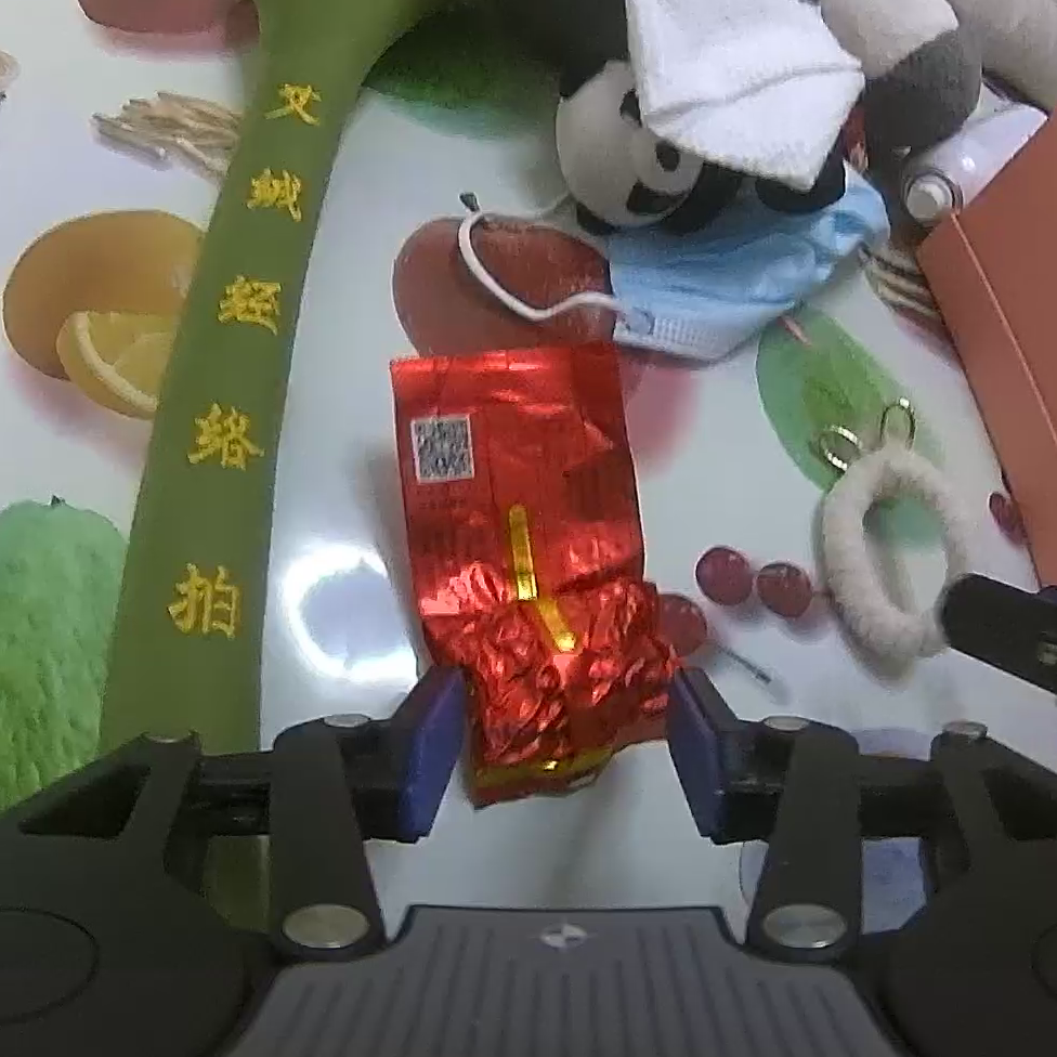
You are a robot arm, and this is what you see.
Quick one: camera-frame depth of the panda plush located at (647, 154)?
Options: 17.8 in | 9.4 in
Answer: 9.4 in
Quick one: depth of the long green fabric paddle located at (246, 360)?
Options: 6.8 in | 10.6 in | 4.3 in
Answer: 6.8 in
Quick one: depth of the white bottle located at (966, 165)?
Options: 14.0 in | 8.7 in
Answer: 14.0 in
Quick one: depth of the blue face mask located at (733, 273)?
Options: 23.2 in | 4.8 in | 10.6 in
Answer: 10.6 in
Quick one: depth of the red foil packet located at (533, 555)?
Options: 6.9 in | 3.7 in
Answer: 6.9 in
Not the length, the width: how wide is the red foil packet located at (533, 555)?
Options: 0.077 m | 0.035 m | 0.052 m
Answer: 0.052 m
